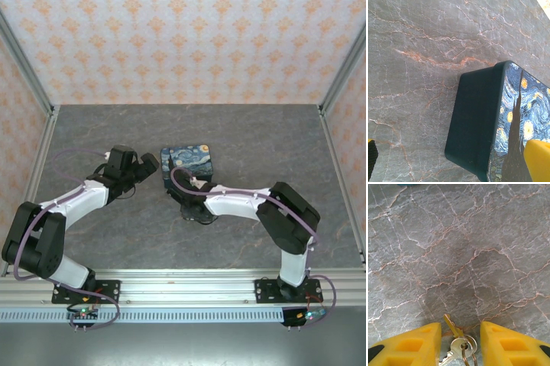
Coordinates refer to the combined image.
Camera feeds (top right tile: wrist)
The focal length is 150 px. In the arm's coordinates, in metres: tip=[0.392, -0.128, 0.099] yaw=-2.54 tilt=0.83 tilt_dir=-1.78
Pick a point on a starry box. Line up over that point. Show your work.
Starry box: pixel (477, 120)
Going straight down, the gripper lands at: (401, 128)
Offset right in the image ≈ 0.065 m
Offset up in the image ≈ 0.008 m
Image right, in the arm's axes = (cos(yaw), sin(yaw)) = (cos(-2.54), sin(-2.54)) = (-0.824, -0.566)
Image up, in the arm's axes = (-sin(yaw), cos(yaw)) = (0.566, -0.824)
Move = offset right × image right + offset up × image up = 0.065 × (-0.824, -0.566) + 0.008 × (0.566, -0.824) = (-0.049, -0.043) m
Goal = tip + move = (0.392, -0.128) + (-0.049, -0.043) = (0.343, -0.171) m
Length of the move = √((-0.049)² + (-0.043)²) = 0.065 m
Lined up before moving (within 0.02 m)? 0.065 ≥ 0.02, so no
